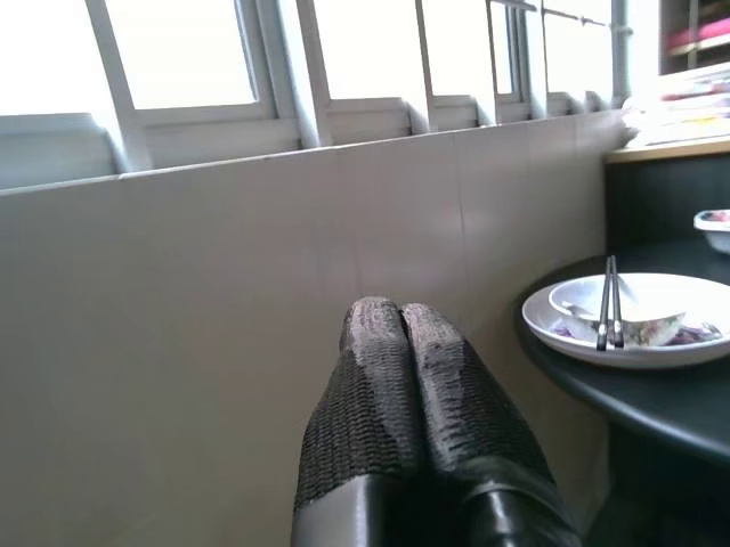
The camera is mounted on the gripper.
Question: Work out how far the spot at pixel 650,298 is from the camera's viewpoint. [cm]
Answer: 51.6

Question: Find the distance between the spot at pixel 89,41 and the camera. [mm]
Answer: 320

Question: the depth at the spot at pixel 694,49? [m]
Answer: 1.209

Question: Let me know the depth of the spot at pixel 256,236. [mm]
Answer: 366

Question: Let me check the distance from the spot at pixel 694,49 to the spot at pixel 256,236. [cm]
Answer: 138.3

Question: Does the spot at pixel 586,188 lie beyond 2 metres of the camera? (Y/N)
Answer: N

